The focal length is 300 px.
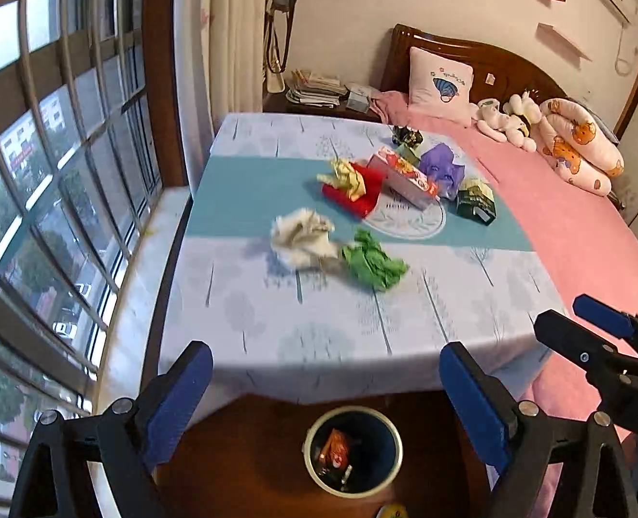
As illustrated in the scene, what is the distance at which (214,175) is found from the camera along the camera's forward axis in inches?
20.19

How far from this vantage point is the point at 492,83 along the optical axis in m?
1.33

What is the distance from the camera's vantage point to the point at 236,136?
615 millimetres

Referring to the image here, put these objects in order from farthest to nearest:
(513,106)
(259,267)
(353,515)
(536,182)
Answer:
(513,106), (536,182), (353,515), (259,267)

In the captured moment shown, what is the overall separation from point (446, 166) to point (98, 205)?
796 mm

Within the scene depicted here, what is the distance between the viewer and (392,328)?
357mm

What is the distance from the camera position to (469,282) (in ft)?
1.39

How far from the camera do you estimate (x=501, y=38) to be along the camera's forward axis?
1165mm

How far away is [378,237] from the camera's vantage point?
0.46 meters

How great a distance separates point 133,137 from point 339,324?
786 millimetres

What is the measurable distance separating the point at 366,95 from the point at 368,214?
109.8 centimetres

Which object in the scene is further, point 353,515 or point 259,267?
point 353,515

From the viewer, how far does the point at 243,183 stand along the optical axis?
50.5 centimetres

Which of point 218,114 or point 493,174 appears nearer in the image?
point 218,114

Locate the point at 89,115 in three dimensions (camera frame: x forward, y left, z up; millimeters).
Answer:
(453, 507, 320)

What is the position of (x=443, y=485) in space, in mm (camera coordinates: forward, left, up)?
(711, -413, -755)

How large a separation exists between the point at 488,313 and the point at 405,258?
15.4cm

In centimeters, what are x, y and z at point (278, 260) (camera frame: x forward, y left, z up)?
(40.3, 5.5, -0.2)

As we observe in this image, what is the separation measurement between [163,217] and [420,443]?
1152 millimetres

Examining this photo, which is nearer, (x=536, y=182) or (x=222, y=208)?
(x=222, y=208)

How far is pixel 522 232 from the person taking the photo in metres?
0.54

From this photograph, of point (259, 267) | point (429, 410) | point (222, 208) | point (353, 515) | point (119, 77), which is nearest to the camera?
point (259, 267)

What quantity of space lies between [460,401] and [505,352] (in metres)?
0.41
